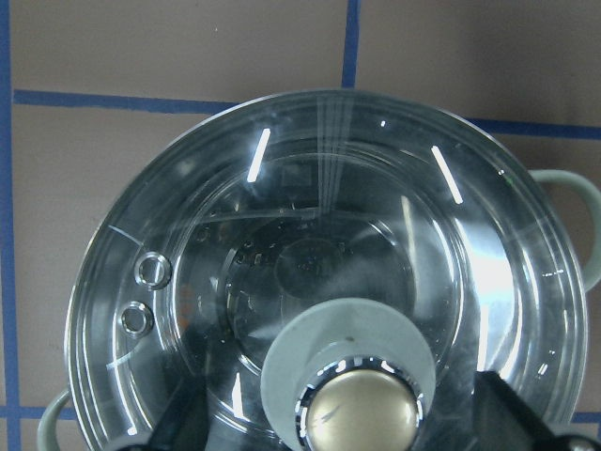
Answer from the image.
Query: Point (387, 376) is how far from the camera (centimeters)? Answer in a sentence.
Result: I'd estimate 14.8 cm.
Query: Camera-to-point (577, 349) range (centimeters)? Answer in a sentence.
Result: It's about 20.8 cm away.
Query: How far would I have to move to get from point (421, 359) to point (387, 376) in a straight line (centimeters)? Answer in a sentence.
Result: They're about 3.0 cm apart.
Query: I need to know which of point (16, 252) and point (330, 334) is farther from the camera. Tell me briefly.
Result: Probably point (16, 252).
